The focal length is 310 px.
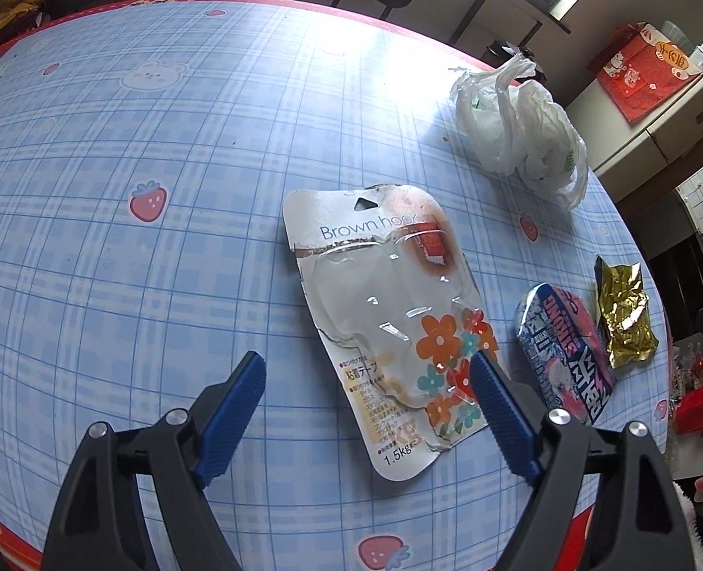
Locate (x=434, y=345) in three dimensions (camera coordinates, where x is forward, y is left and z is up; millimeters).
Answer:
(164, -46, -34)

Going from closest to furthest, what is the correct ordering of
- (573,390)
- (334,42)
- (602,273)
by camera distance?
1. (573,390)
2. (602,273)
3. (334,42)

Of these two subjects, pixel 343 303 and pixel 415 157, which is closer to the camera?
pixel 343 303

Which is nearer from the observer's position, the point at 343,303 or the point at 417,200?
the point at 343,303

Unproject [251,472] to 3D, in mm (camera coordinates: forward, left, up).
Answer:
(118, 48, -87)

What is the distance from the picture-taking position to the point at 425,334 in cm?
16.3

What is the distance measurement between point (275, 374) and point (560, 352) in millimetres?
184

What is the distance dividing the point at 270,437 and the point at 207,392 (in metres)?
0.057

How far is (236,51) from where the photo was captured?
21.9 centimetres

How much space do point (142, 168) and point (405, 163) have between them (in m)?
0.190

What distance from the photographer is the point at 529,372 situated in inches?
7.31

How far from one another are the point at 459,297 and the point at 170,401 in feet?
0.554

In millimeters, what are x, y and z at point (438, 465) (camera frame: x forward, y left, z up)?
(144, -46, -100)

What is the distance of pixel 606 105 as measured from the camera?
36.98 inches

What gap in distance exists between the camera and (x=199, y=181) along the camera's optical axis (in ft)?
0.531

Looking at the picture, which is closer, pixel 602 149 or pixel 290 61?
pixel 290 61

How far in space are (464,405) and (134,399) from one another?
0.576ft

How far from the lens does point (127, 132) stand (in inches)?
6.15

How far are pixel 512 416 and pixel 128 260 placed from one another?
18.4cm

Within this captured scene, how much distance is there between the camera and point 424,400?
15.2 cm

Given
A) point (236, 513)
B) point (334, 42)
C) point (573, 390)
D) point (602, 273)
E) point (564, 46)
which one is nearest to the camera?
point (236, 513)

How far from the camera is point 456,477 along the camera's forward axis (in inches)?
5.65

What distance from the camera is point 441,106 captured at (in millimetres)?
277
